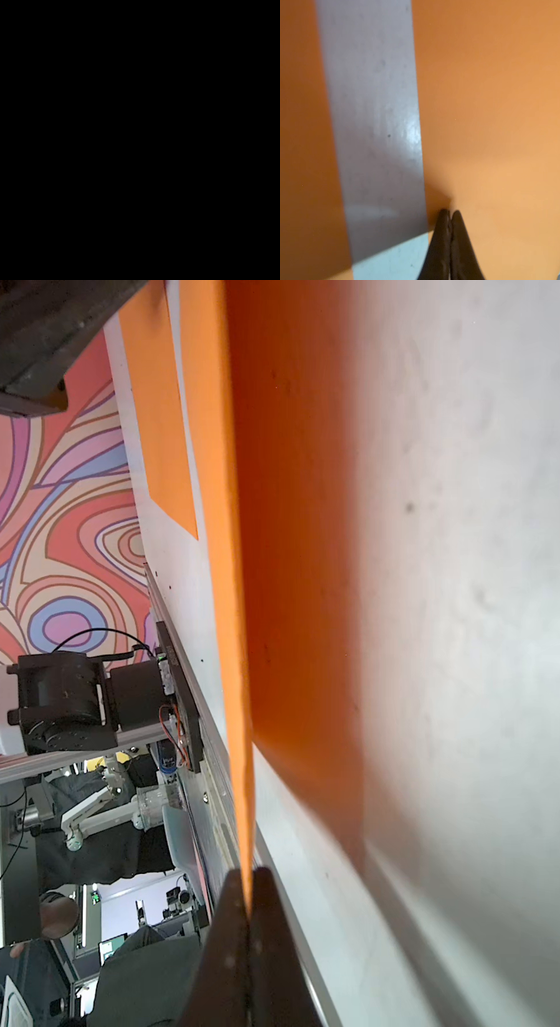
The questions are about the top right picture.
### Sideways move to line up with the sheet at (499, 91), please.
2.1cm to the right

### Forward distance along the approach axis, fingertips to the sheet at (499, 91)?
~1.0cm

